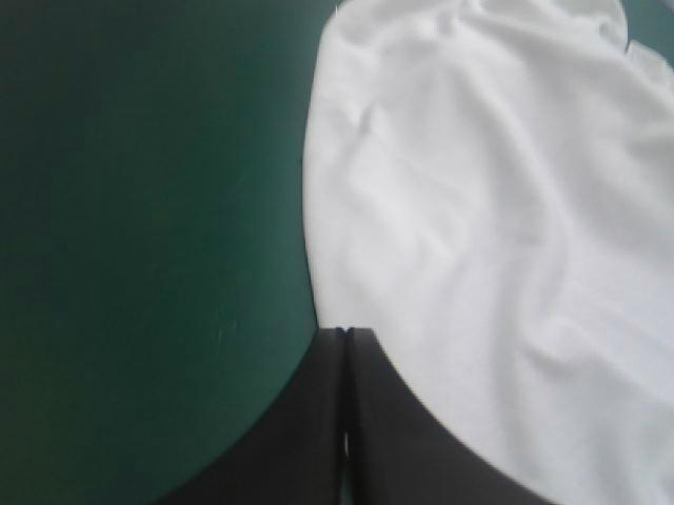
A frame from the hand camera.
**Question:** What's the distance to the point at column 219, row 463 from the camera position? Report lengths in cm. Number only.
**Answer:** 6.9

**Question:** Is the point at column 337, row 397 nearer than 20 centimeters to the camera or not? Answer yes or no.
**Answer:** yes

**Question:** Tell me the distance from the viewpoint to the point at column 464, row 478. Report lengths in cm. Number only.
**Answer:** 6.4

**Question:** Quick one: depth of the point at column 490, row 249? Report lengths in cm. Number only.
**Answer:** 27.4

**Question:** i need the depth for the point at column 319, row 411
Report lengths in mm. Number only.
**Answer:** 83

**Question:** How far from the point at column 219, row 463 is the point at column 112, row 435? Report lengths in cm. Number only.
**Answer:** 14.2

